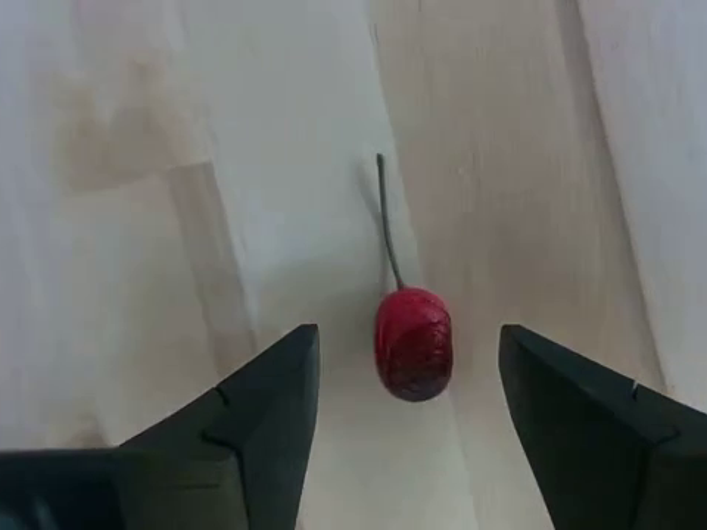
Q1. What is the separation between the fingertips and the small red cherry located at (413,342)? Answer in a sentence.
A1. The distance separating the small red cherry located at (413,342) from the fingertips is 6 millimeters.

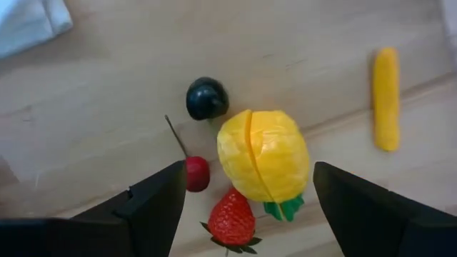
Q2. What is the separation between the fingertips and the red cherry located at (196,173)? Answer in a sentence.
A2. The distance separating the red cherry located at (196,173) from the fingertips is 46 millimeters.

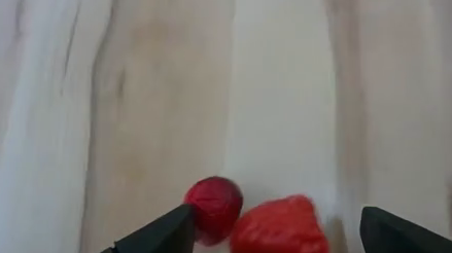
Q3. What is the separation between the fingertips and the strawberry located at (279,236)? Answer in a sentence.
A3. The distance separating the strawberry located at (279,236) from the fingertips is 12 millimeters.

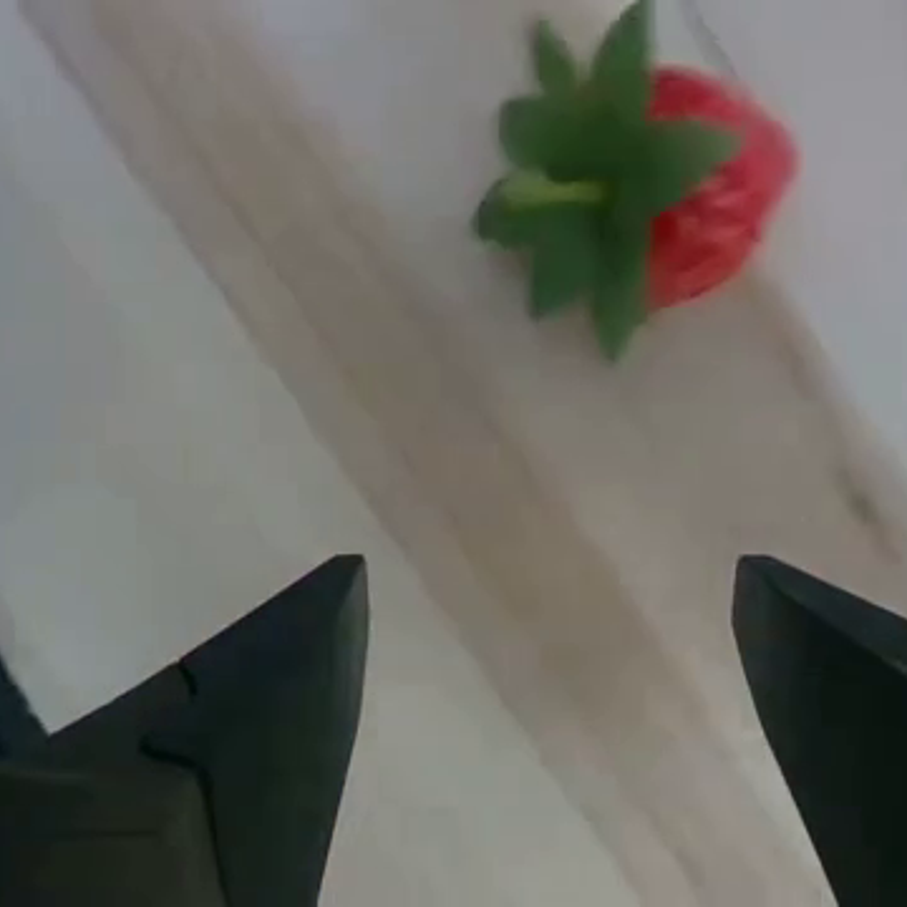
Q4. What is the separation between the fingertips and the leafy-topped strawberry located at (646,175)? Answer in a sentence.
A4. The distance separating the leafy-topped strawberry located at (646,175) from the fingertips is 58 millimeters.

